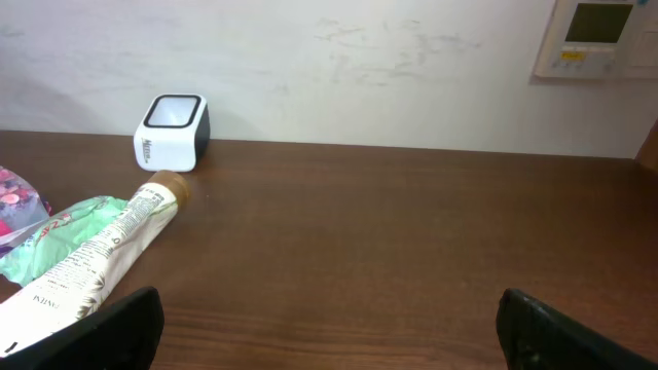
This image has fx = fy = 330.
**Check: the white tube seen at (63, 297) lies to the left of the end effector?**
Yep

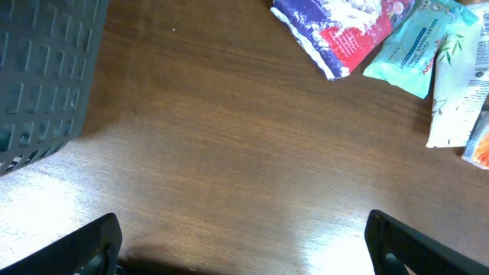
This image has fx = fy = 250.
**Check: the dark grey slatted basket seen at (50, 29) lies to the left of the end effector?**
Yep

